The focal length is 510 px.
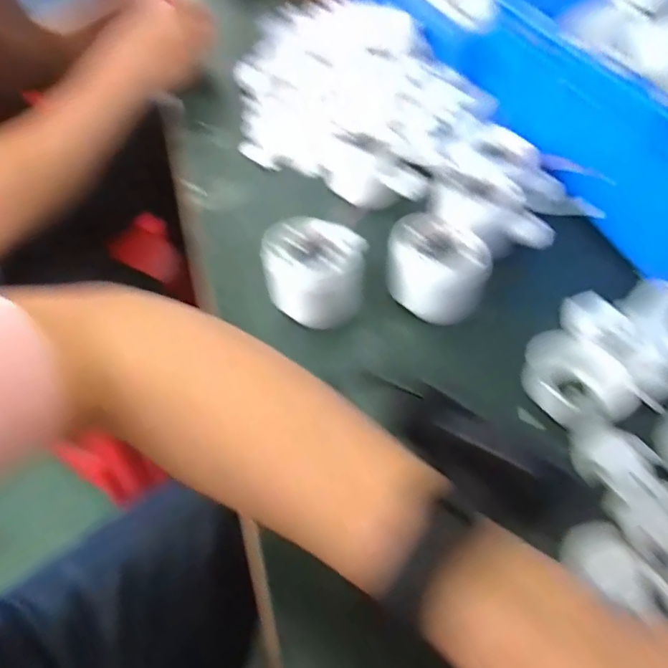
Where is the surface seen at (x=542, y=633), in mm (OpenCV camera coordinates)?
(61, 88, 151)

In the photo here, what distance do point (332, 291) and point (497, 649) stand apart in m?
0.238

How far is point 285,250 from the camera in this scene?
35.9 cm

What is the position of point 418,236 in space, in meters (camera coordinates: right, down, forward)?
(0.060, -0.070, 0.369)

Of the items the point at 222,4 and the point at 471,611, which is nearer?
the point at 471,611

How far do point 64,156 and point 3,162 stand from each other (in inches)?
2.06

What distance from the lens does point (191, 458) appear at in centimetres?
19.8

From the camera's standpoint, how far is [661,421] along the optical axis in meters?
0.326

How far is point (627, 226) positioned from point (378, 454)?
1.141ft

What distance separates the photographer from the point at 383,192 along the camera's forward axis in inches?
18.63

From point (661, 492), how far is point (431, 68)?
484mm

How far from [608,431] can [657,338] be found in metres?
0.094

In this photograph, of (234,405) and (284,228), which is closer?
(234,405)

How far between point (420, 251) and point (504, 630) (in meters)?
0.258

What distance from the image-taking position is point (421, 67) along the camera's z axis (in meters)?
0.574

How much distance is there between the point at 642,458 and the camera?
0.305 metres

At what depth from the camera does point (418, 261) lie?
367mm

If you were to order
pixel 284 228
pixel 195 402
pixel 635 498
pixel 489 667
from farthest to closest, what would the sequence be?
1. pixel 284 228
2. pixel 635 498
3. pixel 195 402
4. pixel 489 667

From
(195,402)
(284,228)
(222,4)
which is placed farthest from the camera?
(222,4)

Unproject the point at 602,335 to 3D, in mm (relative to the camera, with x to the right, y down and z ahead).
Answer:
(193, 1, 369)

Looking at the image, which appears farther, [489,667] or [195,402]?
[195,402]

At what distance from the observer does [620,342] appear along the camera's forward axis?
36.3 cm

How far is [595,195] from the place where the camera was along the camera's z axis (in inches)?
16.93
